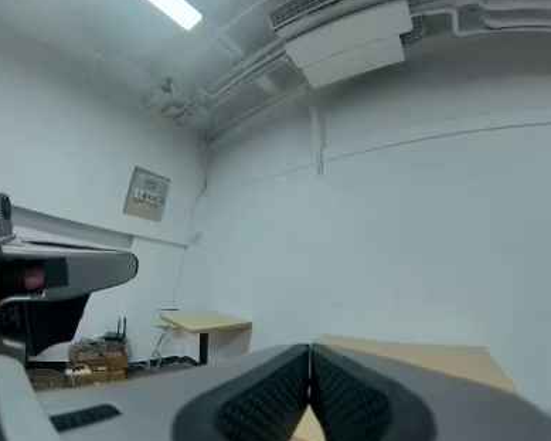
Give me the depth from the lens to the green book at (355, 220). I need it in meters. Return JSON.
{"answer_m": null}
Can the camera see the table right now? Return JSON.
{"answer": true}
